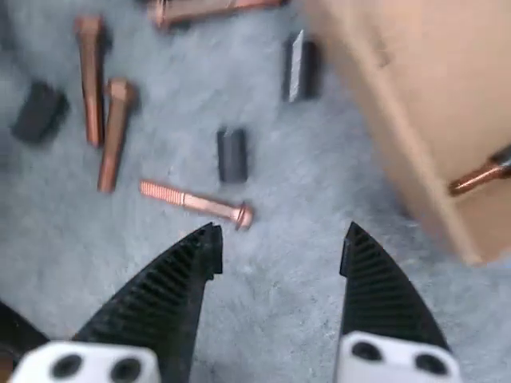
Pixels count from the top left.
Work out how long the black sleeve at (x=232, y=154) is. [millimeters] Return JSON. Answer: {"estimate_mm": 34}
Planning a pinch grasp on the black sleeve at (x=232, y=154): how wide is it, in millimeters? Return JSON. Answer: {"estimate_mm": 18}
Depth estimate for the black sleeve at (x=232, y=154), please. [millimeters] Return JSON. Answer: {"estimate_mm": 223}
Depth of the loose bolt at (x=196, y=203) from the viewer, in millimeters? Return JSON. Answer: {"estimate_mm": 234}
